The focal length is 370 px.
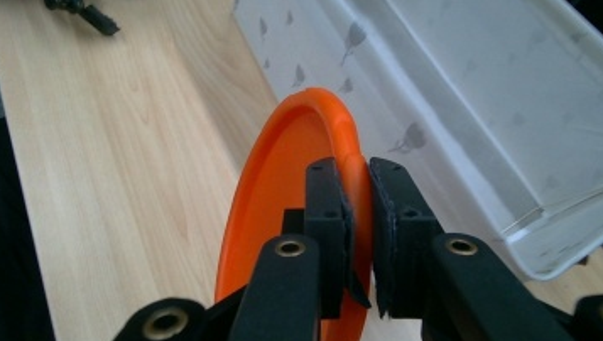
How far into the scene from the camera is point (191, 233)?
376 millimetres

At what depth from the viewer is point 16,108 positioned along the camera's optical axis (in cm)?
40.3

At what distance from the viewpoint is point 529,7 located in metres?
0.41

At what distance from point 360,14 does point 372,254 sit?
0.57m

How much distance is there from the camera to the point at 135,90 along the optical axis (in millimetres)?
439

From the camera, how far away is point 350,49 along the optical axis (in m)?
0.29

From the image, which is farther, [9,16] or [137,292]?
[9,16]

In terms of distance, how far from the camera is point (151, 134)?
417mm

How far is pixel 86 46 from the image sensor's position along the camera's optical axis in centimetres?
45.5

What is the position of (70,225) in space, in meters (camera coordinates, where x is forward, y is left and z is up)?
(0.360, 0.218, -0.052)

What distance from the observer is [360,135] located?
0.31 m

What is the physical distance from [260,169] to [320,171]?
130 mm

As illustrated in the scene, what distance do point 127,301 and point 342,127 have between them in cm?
30.3

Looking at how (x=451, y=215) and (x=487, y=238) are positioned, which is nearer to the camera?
(x=487, y=238)

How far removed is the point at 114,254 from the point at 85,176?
89 mm

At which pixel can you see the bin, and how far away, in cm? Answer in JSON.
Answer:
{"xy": [487, 86], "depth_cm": 49.5}

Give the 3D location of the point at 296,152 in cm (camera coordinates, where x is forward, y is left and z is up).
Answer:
(20.3, 0.2, 1.0)

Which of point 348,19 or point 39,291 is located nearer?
point 348,19
